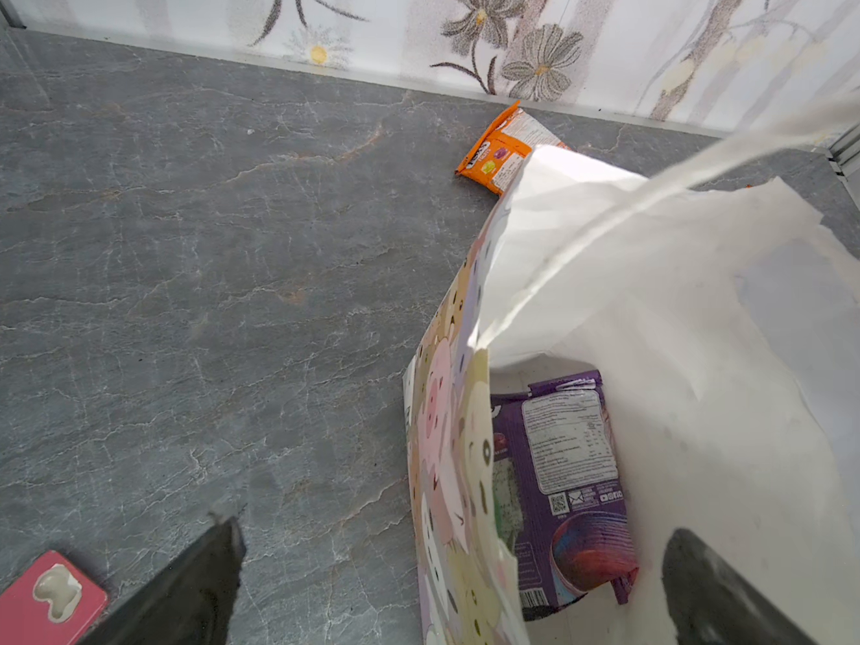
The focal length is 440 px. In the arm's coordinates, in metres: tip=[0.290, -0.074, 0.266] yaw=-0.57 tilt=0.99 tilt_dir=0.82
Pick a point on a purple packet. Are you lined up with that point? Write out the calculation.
Purple packet: pixel (561, 520)
Where the gripper would land, going straight down: (353, 551)
Offset right in the picture ~ 0.130 m
Offset up in the picture ~ 0.016 m
Picture right, in the arm's axes = (cos(yaw), sin(yaw)) = (cos(-0.57), sin(-0.57)) = (0.842, -0.540)
Picture up, in the arm's axes = (-sin(yaw), cos(yaw)) = (0.540, 0.842)
Move = offset right * picture right + offset up * picture up = 0.130 * (0.842, -0.540) + 0.016 * (0.540, 0.842) = (0.118, -0.057) m
New position = tip + move = (0.290, -0.074) + (0.118, -0.057) = (0.408, -0.131) m
Length of the move = sqrt(0.118**2 + (-0.057)**2) = 0.131 m
Lined up (within 0.02 m)? 0.131 >= 0.02, so no
